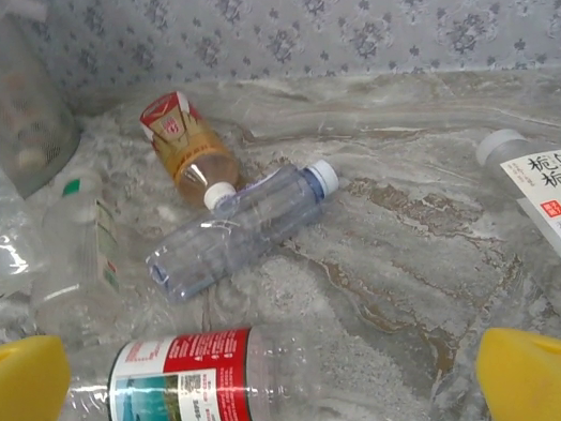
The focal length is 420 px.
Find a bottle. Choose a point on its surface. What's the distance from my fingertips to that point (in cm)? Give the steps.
Where the fingertips would meet: pixel (272, 352), depth ≈ 9.3 cm
Bottle: pixel (200, 166), depth ≈ 39.7 cm
Forward = object depth − fingertip depth = 39.7 − 9.3 = 30.4 cm
Right of the fingertips ≈ -6.5 cm
Down from the fingertips ≈ -6.2 cm
Straight-line distance = √(forward² + right² + down²) = √(30.4² + (-6.5)² + (-6.2)²) = 31.7 cm
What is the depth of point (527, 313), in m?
0.29
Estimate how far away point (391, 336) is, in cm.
30.1
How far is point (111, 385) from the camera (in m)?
0.26
